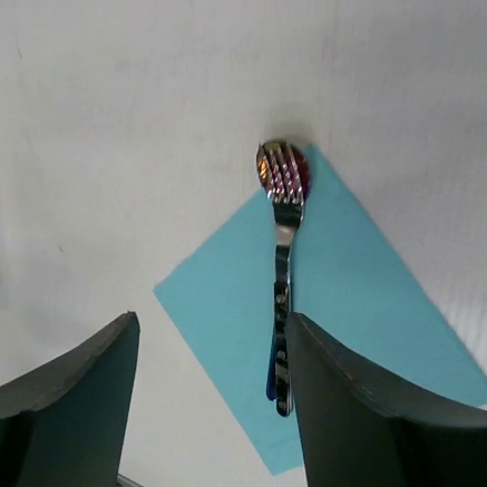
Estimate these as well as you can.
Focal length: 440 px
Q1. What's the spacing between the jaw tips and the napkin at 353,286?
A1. Estimated at 18.0 cm.

